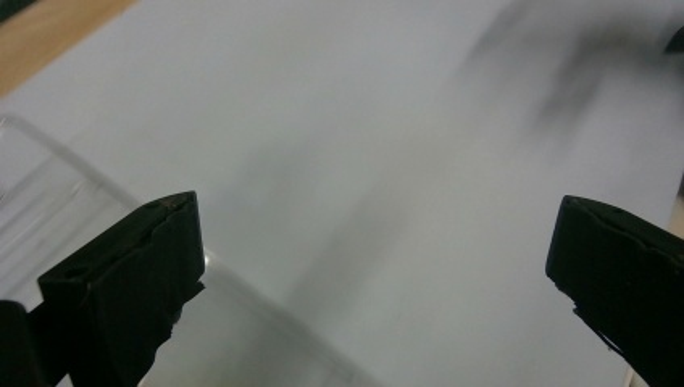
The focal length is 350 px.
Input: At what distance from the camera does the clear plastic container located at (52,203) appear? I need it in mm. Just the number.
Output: 246
